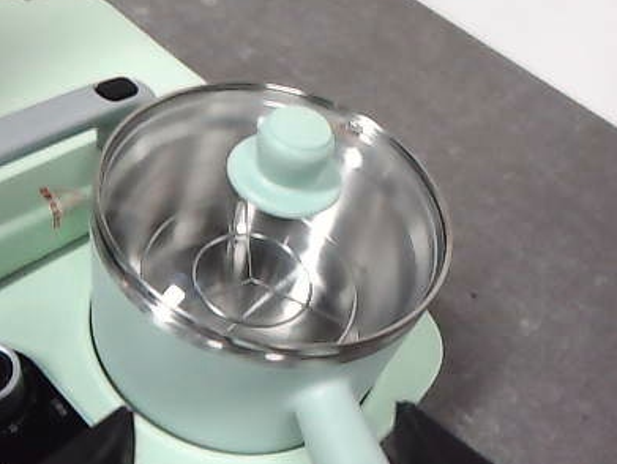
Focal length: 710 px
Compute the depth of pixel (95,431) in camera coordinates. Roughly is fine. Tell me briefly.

Around 0.11 metres.

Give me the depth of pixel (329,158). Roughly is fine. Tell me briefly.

Somewhere near 0.28 metres.

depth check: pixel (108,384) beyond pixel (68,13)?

no

